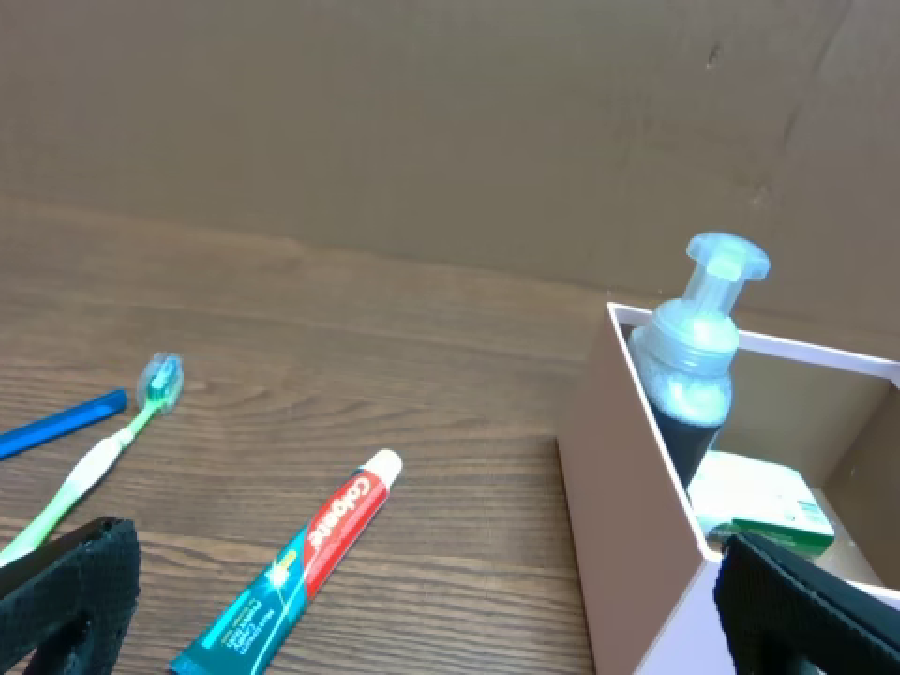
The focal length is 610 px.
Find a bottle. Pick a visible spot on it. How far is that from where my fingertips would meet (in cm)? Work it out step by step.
Where the fingertips would meet: pixel (420, 555), depth: about 9.5 cm
Bottle: pixel (683, 347), depth: about 27.8 cm
Forward = object depth - fingertip depth = 27.8 - 9.5 = 18.3 cm
Right of the fingertips: about 11.8 cm
Down from the fingertips: about -3.0 cm
Total distance = sqrt(forward^2 + right^2 + down^2) = sqrt(18.3^2 + 11.8^2 + (-3.0)^2) = 22.0 cm
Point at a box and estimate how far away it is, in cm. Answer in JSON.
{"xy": [839, 413], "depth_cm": 37.2}
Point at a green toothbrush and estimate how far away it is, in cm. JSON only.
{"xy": [158, 390], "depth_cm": 34.7}
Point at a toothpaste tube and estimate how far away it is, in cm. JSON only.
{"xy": [239, 645], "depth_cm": 23.7}
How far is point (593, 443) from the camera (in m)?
0.32
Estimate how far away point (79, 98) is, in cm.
51.8
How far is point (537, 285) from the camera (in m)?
0.61
